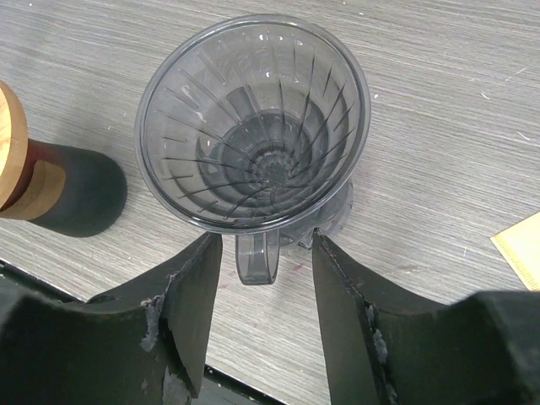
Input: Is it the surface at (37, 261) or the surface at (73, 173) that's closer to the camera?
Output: The surface at (73, 173)
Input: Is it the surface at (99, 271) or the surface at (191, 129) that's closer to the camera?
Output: The surface at (191, 129)
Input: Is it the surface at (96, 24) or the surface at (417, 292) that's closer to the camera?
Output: The surface at (417, 292)
